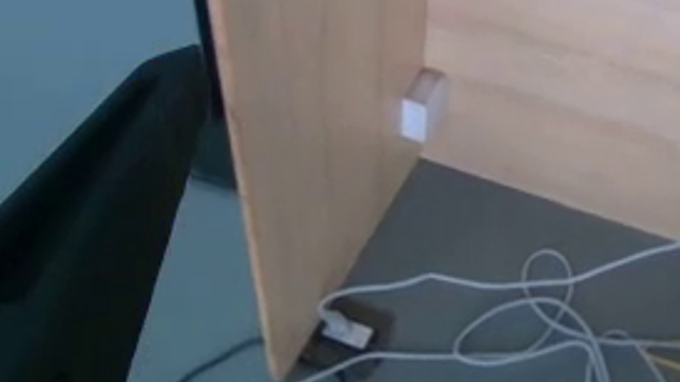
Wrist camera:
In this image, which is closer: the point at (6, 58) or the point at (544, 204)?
the point at (544, 204)
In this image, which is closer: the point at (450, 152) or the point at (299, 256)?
the point at (299, 256)
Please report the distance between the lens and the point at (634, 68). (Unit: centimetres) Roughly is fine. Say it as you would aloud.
one hundred fourteen centimetres
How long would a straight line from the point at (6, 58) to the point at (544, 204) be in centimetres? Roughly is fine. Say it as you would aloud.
one hundred twelve centimetres
